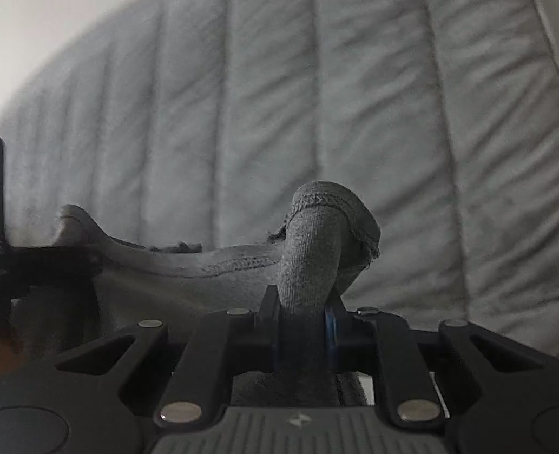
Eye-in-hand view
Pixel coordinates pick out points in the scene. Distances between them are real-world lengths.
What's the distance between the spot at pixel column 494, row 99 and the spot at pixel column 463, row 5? Between the spot at pixel column 494, row 99 and the spot at pixel column 463, row 5, the distance is 11.3 cm.
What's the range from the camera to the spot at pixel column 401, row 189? The depth of the spot at pixel column 401, row 189 is 35.9 cm.
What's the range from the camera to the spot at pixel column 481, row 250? From where the picture was taken, the spot at pixel column 481, row 250 is about 31.8 cm away.
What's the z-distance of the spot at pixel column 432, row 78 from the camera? The spot at pixel column 432, row 78 lies at roughly 35.0 cm from the camera.
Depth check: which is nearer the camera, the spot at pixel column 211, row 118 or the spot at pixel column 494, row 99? Between the spot at pixel column 211, row 118 and the spot at pixel column 494, row 99, the lens is nearest to the spot at pixel column 494, row 99.
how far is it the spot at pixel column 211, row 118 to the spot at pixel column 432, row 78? The spot at pixel column 211, row 118 and the spot at pixel column 432, row 78 sit about 28.2 cm from each other.
